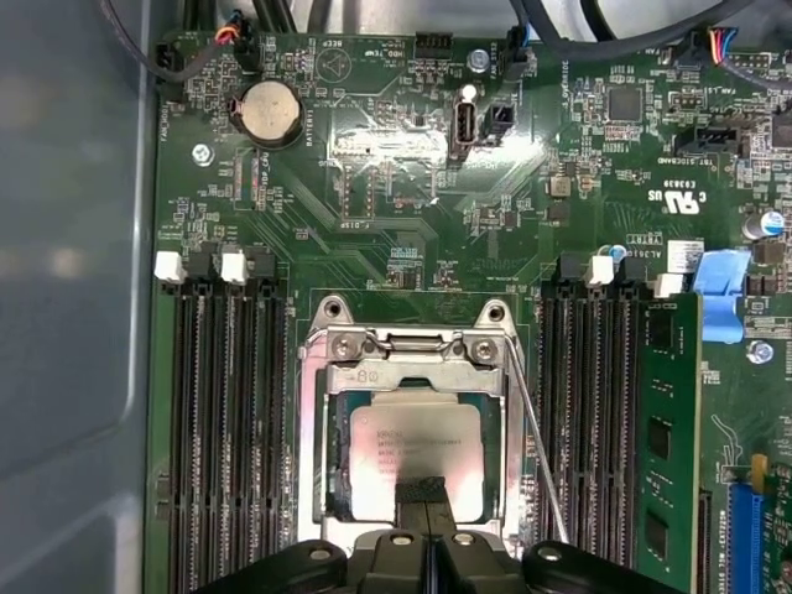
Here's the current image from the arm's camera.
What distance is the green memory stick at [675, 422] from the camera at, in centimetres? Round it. 14
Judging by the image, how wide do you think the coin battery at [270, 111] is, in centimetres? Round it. 2
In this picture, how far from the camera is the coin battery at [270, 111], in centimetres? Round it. 16
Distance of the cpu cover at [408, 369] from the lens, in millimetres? 162
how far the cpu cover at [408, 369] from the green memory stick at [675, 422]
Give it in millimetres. 82
